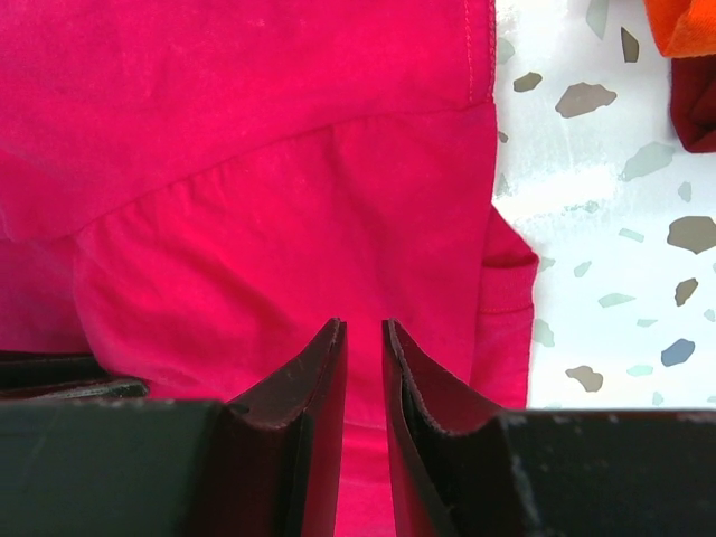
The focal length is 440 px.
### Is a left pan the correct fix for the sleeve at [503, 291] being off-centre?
no

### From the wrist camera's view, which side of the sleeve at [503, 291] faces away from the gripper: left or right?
right

